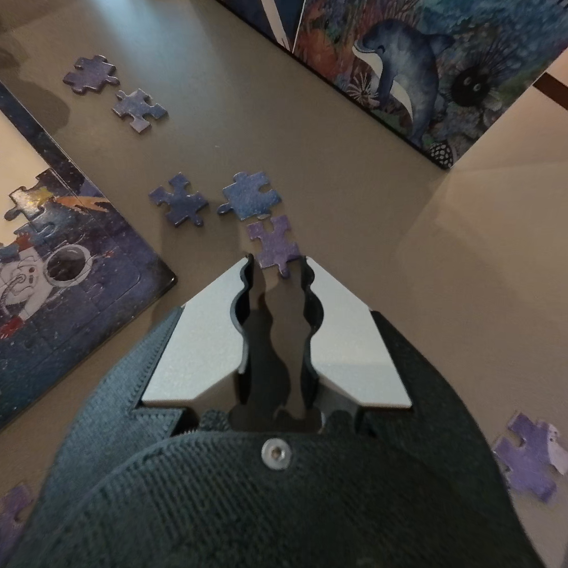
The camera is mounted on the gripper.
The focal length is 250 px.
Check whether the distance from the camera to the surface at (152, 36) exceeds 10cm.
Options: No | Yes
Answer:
Yes
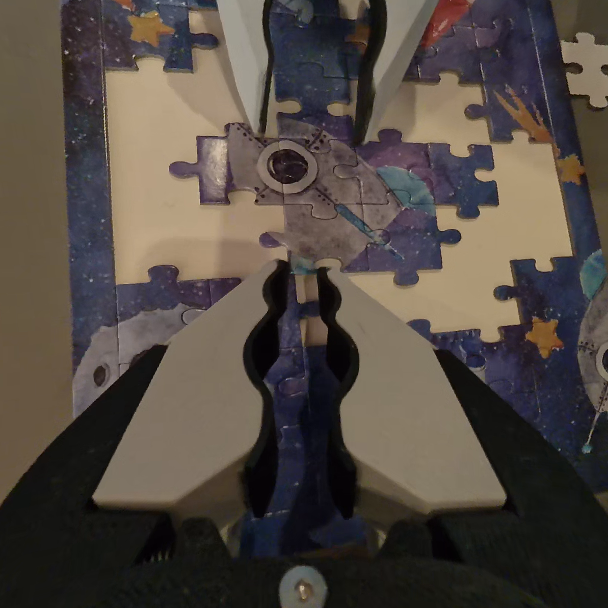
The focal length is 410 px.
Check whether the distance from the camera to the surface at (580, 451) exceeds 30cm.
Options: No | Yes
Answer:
No
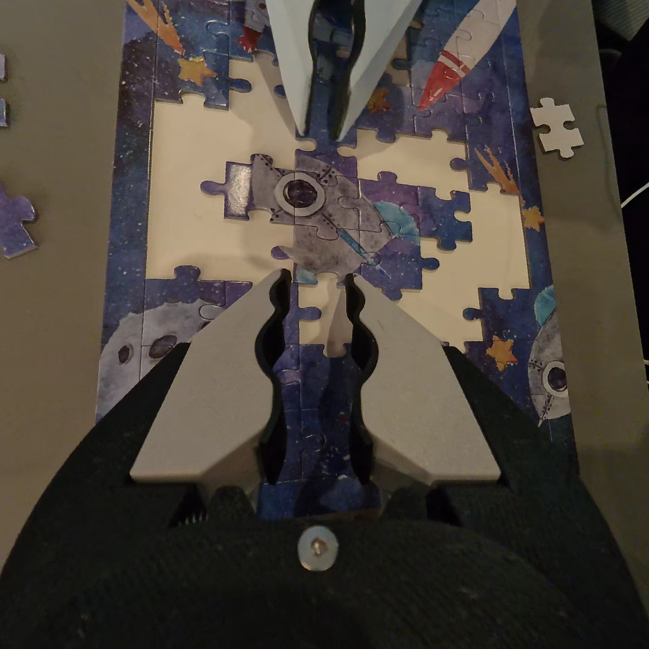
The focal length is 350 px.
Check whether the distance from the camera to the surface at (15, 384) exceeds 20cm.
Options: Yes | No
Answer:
No
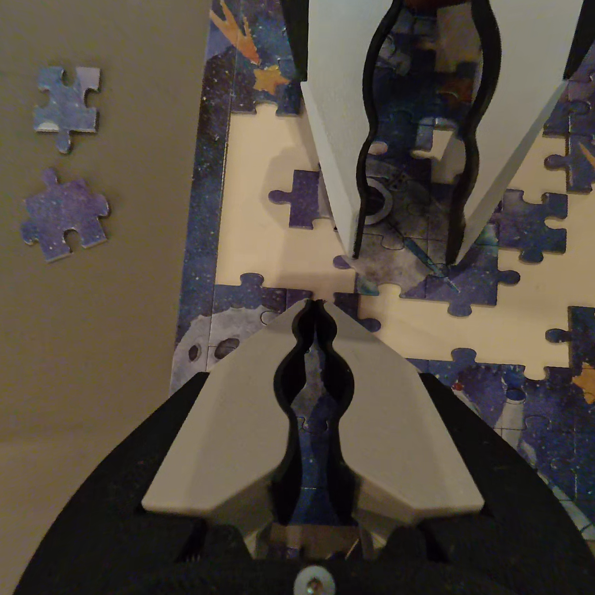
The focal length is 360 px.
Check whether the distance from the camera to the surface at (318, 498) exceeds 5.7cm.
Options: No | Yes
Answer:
Yes
